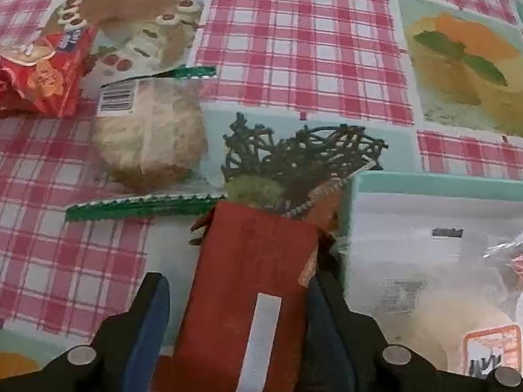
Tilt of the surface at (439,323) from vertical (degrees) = 42
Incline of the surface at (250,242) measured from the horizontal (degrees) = 4
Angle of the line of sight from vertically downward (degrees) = 27
